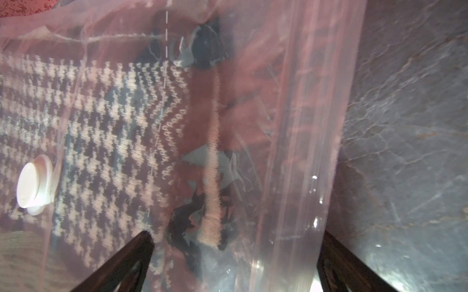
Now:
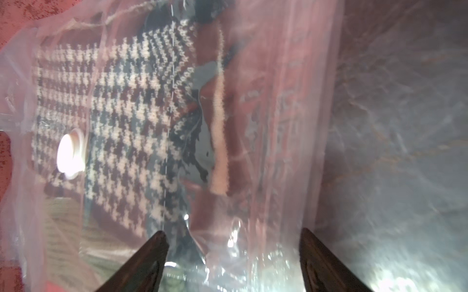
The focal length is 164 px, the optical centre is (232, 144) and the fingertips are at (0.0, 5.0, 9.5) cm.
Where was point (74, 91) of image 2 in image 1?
[43, 109]
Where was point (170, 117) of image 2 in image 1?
[158, 161]
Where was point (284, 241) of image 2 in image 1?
out of view
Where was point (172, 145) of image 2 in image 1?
[159, 191]
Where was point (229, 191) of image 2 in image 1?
[221, 244]
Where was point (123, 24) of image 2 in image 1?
[107, 50]
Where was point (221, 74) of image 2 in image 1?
[218, 122]
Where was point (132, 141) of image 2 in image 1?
[112, 178]
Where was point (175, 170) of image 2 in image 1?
[162, 219]
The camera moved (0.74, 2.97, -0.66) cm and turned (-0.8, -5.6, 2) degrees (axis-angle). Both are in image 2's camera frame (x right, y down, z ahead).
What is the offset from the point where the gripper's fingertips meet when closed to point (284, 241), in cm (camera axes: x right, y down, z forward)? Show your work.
In image 1: out of view, so can't triangulate
Estimated depth ≈ 10.9 cm
Right of the camera ≈ 3.5 cm
Down from the camera ≈ 6.0 cm
Offset = (right, down, depth) − fingertips = (3.5, 6.0, 10.9) − (0.0, 5.0, 9.5) = (3.5, 1.0, 1.4) cm
Would the fingertips close on that exact spot? maybe
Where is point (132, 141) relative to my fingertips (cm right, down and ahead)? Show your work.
In image 1: (112, 178)
Lens distortion: small
With the camera's turn undone = (112, 178) rotated by (0.8, 5.6, -2) degrees = (136, 177)
Disparity in y = 177 − 141 = 36 px
Pixels from centre = 177 − 144 = 33 px
Depth = (focal length × move down − pixels from centre × move ahead) / disparity = (164 × 2.97 − 33 × (-0.66)) / 36 = (487.08 − (-21.78)) / 36 = 508.86 / 36 = 14.1 cm
Right of the camera = (x − centre x) × depth / focal length = (132 − 232) × 14.1 / 164 = -8.6 cm
Down from the camera = (y − centre y) × depth / focal length = (141 − 144) × 14.1 / 164 = -0.3 cm
Offset = (right, down, depth) − fingertips = (-8.6, -0.3, 14.1) − (0.0, 5.0, 9.5) = (-8.6, -5.3, 4.6) cm
Would the fingertips close on that exact spot? no
